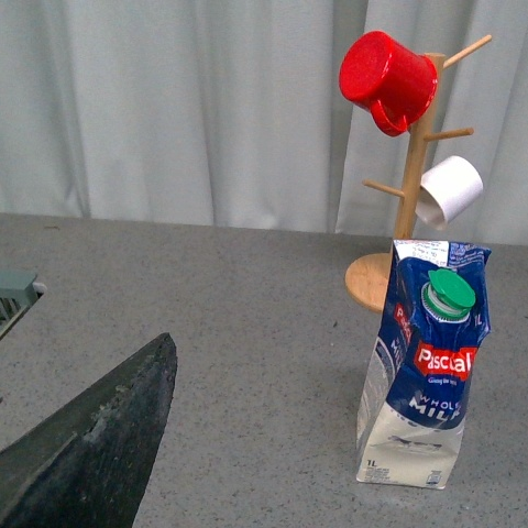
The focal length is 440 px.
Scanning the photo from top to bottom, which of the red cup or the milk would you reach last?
The milk.
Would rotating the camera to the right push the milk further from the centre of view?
No.
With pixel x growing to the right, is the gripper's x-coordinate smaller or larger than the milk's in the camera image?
Smaller.
